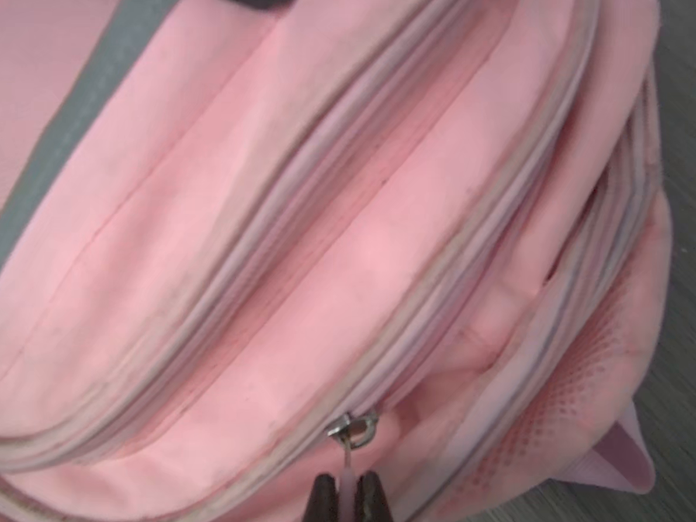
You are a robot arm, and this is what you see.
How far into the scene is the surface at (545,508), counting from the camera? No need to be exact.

The camera is 16 cm from the surface at (545,508).

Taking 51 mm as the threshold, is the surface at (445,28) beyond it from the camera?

Yes

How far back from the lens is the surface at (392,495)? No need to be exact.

The depth is 9 cm.

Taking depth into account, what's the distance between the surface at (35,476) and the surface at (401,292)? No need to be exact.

It's about 11 cm.

